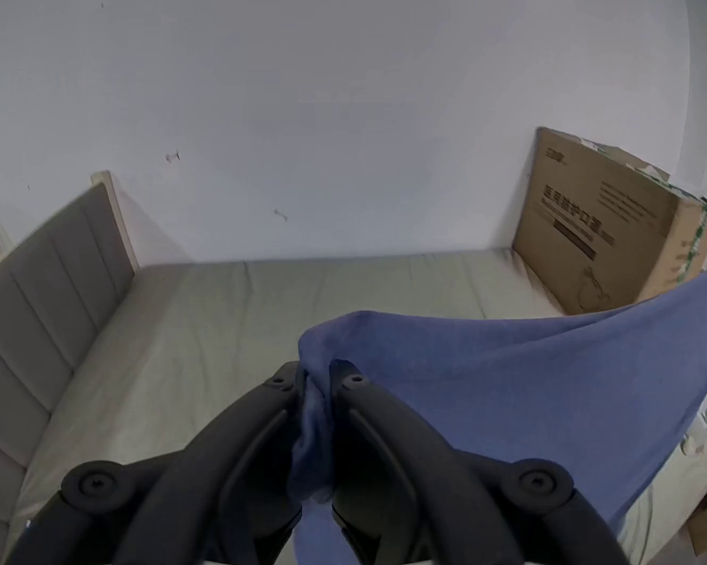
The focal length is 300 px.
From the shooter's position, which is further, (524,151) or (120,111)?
(524,151)

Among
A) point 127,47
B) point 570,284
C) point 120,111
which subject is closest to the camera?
point 127,47

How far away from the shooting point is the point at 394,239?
1.047m

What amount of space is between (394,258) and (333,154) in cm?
41.6

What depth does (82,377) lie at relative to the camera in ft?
1.774

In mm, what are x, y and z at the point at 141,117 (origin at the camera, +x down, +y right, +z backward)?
(-482, -629, -653)

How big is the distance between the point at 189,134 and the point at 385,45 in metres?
0.632

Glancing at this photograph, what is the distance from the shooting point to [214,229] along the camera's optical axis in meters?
0.921

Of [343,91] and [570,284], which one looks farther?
[570,284]

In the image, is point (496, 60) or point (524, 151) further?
point (524, 151)

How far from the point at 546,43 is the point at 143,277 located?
163.0 centimetres

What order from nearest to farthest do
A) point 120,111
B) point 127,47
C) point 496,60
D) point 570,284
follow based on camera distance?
1. point 127,47
2. point 120,111
3. point 496,60
4. point 570,284

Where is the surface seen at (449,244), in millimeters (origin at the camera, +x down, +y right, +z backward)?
(-136, 363, -1098)

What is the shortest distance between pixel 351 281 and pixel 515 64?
906 millimetres

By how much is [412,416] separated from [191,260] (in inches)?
42.38

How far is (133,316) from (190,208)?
1.297ft

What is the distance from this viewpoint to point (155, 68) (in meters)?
0.578

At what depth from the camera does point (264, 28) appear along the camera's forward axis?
1.915 ft

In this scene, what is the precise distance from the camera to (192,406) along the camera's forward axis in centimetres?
55.8

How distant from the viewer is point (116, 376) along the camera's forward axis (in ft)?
1.878

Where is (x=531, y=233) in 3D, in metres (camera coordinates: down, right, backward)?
(-0.164, 0.689, -1.034)

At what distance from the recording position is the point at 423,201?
0.978m

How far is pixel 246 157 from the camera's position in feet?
2.621
